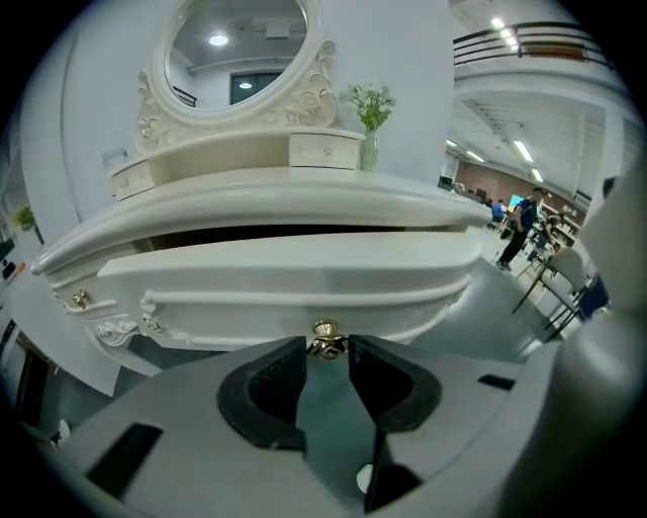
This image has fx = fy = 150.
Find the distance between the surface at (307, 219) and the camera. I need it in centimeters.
10.8 centimeters
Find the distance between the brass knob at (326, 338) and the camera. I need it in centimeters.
9.6 centimeters
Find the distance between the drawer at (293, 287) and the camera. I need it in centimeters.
9.5 centimeters
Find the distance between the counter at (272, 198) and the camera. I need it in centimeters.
9.6 centimeters
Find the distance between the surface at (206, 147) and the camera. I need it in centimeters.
26.8 centimeters
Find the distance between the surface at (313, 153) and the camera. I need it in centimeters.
31.8 centimeters
